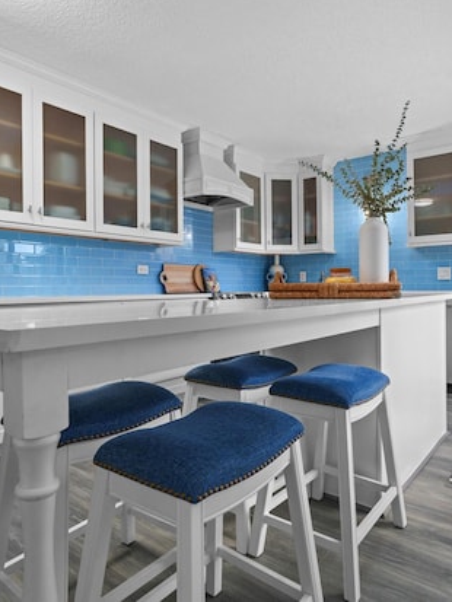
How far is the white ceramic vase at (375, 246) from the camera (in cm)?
214.8
